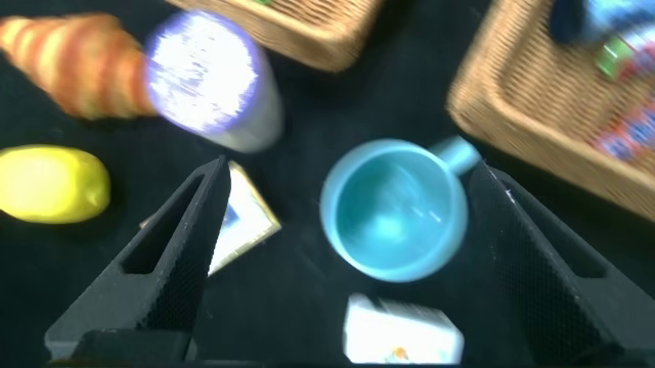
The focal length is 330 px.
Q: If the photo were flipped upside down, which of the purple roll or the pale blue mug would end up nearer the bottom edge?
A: The purple roll.
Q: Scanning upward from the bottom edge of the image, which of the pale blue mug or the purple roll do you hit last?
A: The purple roll.
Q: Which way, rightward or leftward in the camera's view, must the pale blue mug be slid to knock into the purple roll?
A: Leftward.
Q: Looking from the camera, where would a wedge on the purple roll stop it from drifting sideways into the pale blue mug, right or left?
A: Right.
